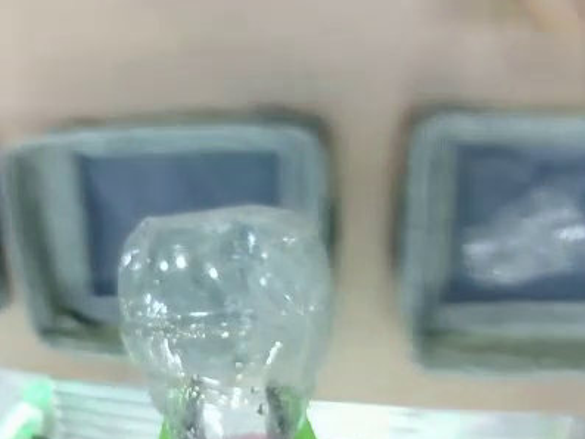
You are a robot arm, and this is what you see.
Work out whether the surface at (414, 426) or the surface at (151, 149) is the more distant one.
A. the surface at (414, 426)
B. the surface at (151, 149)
A. the surface at (414, 426)
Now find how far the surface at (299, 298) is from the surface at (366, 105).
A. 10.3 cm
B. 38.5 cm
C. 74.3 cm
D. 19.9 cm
B. 38.5 cm
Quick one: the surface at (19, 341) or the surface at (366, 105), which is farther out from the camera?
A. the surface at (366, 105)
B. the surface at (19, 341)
B. the surface at (19, 341)
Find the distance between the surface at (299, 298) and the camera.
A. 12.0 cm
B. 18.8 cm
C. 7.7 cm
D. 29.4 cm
A. 12.0 cm
